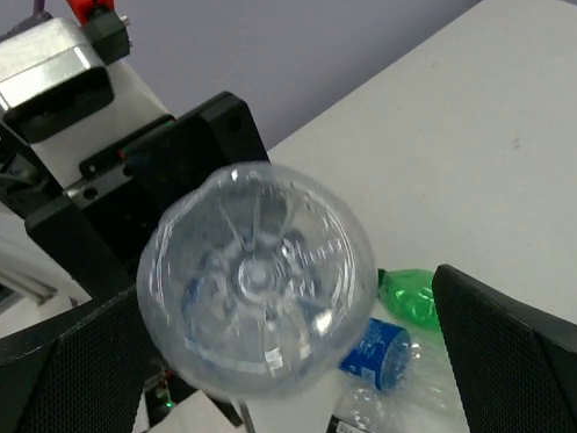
[request] camera to pixel (x=204, y=208) distance pls
In inches, please.
[reply] Around 4.7 in.
[request] camera to pixel (x=280, y=413) distance pls
In inches, please.
[reply] Around 20.3 in.
[request] camera to pixel (x=428, y=59) distance pls
In inches, please.
[reply] Around 29.6 in.
